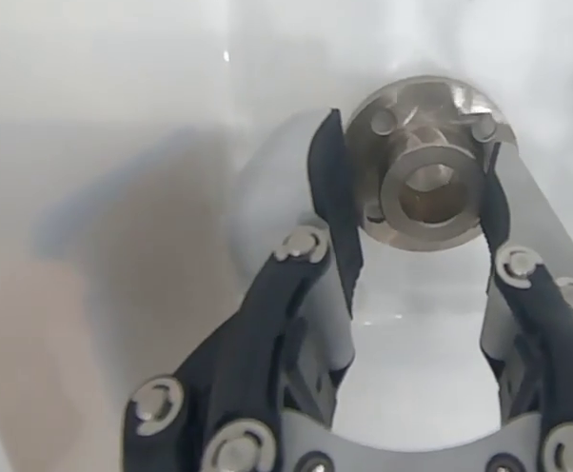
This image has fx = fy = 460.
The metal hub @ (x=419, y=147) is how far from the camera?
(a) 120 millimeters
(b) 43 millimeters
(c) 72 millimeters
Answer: (a) 120 millimeters
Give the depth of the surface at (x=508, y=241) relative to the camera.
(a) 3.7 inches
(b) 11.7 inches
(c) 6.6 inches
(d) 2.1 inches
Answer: (a) 3.7 inches
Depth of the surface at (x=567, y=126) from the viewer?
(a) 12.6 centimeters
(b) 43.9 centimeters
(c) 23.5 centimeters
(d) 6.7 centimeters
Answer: (a) 12.6 centimeters
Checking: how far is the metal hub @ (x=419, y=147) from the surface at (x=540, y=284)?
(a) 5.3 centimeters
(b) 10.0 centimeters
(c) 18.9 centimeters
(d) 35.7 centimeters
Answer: (a) 5.3 centimeters
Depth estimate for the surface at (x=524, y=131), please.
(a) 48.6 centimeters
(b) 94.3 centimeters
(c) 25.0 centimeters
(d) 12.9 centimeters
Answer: (d) 12.9 centimeters
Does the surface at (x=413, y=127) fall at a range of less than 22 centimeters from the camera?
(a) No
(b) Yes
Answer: (b) Yes
